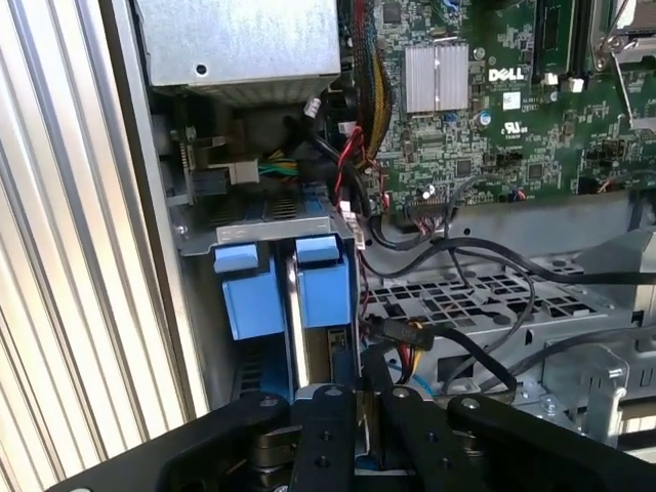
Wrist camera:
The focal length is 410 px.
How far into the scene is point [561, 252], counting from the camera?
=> 34.7 cm
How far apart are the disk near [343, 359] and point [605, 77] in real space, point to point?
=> 28.8 cm
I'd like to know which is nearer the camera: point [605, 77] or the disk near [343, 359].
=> the disk near [343, 359]
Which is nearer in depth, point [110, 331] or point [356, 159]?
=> point [356, 159]
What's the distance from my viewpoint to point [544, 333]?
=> 25.5 cm
